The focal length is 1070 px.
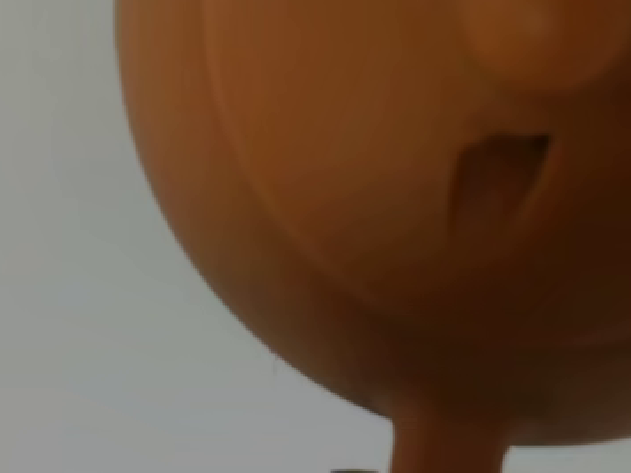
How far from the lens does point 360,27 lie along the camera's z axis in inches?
3.53

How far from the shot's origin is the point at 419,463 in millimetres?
95

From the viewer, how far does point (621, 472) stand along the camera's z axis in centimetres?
35.9

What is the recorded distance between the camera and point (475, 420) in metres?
0.095

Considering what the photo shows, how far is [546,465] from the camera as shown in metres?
0.361

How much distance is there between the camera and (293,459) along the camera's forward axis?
14.68 inches

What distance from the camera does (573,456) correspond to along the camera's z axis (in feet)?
1.183
